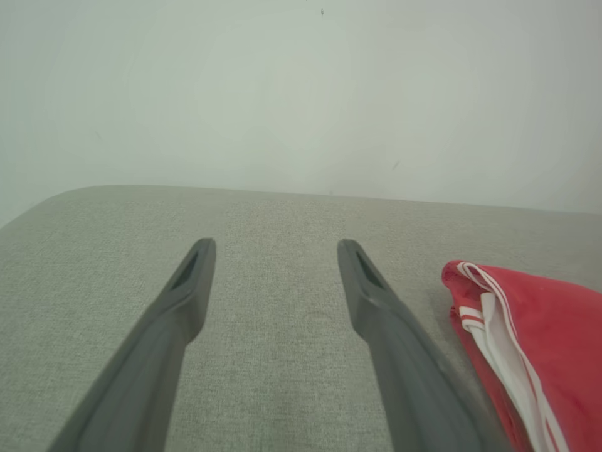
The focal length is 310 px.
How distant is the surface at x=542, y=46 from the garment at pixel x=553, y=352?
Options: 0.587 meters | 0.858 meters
0.587 meters
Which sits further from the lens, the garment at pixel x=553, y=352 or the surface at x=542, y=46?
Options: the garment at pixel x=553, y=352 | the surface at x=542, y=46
the surface at x=542, y=46
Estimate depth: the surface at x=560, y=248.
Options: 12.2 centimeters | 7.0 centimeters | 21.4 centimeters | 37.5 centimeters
37.5 centimeters
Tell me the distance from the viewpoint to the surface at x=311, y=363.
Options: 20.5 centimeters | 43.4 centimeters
20.5 centimeters
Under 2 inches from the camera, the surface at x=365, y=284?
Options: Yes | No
No
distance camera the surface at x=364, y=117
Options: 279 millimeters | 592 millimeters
592 millimeters
